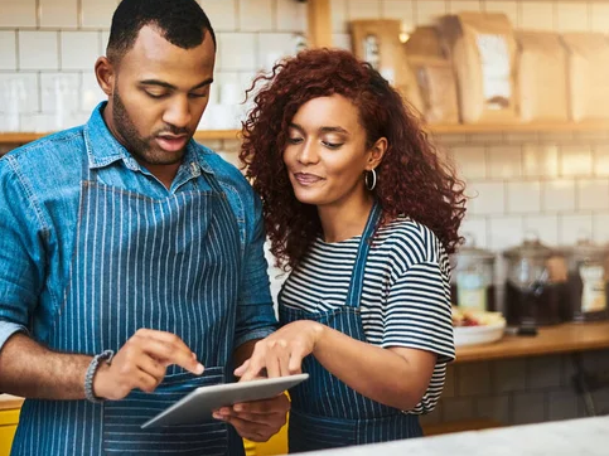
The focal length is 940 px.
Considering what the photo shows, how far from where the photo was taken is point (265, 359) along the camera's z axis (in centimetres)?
159

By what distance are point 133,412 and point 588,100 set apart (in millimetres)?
2639

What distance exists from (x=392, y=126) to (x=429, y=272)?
0.36 m

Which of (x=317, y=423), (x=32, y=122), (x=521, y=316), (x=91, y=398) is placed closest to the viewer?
(x=91, y=398)

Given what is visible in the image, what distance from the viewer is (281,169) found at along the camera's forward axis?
203 cm

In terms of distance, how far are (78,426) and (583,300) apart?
2550 millimetres

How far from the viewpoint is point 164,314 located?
67.7 inches

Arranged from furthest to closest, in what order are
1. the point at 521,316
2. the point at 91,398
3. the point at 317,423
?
1. the point at 521,316
2. the point at 317,423
3. the point at 91,398

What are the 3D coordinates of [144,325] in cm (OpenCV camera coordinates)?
(-29, 18, 170)

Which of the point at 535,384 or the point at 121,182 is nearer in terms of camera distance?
the point at 121,182

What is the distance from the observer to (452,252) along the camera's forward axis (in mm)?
2029

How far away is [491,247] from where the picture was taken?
3.89m

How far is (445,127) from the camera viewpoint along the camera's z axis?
138 inches

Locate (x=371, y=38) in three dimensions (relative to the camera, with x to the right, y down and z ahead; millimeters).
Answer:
(250, -709, 3513)

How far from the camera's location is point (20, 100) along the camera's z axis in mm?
3073

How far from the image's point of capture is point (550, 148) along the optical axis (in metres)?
4.00

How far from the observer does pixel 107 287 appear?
5.49 feet

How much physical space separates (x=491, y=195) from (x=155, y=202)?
7.86 feet

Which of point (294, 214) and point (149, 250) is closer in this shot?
point (149, 250)

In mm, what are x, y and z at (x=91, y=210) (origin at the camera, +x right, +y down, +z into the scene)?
(-378, -30, 1670)

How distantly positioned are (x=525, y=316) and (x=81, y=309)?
2.39 m

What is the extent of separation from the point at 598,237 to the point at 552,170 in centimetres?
37

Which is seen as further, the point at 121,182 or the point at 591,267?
the point at 591,267
